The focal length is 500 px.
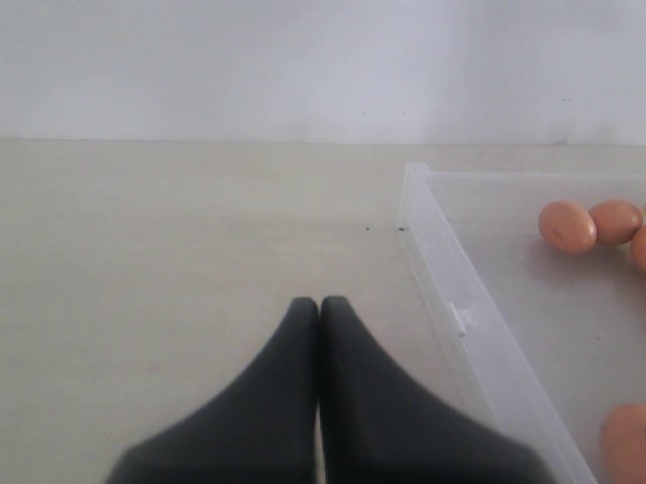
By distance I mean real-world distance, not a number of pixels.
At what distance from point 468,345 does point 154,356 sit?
0.517 feet

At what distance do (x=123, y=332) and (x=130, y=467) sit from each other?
0.237 m

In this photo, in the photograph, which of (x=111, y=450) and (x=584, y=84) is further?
(x=584, y=84)

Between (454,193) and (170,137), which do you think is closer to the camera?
(454,193)

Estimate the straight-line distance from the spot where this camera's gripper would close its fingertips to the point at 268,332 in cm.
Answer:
15.6

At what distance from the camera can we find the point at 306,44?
1.479 feet

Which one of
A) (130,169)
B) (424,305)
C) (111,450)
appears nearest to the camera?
(111,450)

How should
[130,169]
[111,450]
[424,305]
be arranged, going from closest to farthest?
[111,450] < [424,305] < [130,169]

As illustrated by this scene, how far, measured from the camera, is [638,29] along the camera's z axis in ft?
1.503

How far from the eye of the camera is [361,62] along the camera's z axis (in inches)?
18.18

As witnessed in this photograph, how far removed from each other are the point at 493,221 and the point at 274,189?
176 millimetres

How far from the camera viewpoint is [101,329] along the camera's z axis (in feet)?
0.887

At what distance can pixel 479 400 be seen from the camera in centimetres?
24.2

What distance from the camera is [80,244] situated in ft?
1.108

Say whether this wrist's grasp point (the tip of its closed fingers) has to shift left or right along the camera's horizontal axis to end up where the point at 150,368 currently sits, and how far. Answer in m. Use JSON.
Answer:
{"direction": "left", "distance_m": 0.086}

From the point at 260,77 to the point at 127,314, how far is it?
26.7 cm

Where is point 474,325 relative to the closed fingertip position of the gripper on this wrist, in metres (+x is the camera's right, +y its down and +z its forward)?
(0.071, 0.018, 0.117)

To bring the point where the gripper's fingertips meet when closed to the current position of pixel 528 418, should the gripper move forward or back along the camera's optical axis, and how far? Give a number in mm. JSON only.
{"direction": "forward", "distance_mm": 67}

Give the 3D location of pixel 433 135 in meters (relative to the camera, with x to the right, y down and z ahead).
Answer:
(0.114, -0.086, 0.506)

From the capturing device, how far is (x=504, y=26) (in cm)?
45.1

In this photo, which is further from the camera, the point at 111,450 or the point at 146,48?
the point at 146,48

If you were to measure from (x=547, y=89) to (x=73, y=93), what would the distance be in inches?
17.73

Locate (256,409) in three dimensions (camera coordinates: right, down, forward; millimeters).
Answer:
(-9, 26, 68)

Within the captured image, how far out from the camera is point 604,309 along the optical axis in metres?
0.303

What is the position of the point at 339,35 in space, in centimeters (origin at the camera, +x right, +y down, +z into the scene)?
(1.7, -16.5, 44.8)

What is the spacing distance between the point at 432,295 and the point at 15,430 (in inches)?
8.80

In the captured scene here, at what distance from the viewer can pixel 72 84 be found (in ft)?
1.513
